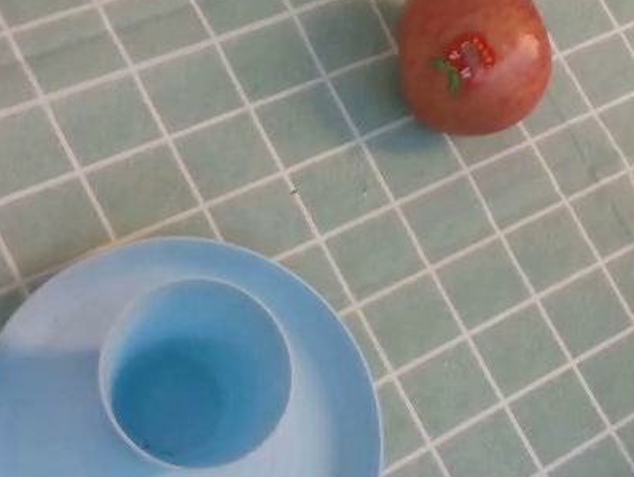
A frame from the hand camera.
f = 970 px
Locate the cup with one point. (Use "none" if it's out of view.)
195,370
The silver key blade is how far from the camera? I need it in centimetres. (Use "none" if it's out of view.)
none
